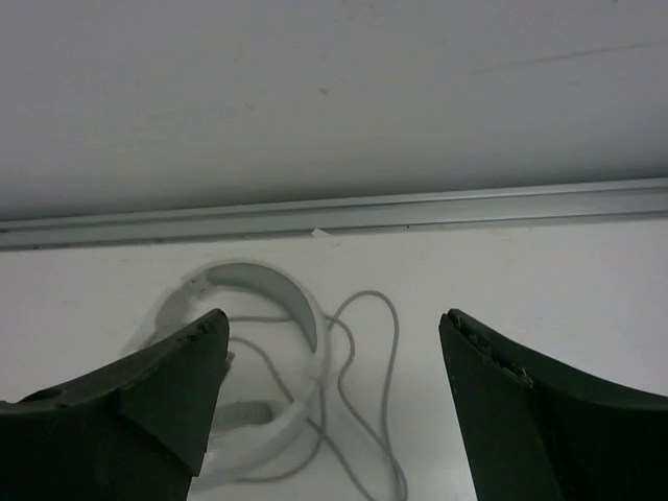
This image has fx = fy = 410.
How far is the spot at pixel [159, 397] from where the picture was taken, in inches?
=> 3.5 inches
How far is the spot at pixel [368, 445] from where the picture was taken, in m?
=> 0.372 meters
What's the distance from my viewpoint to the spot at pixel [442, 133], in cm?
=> 40.2 centimeters
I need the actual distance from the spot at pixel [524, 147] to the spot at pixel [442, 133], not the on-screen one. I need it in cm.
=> 8.8 centimeters
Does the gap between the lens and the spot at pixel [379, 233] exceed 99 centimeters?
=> No
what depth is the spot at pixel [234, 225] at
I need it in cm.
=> 50.2 centimeters
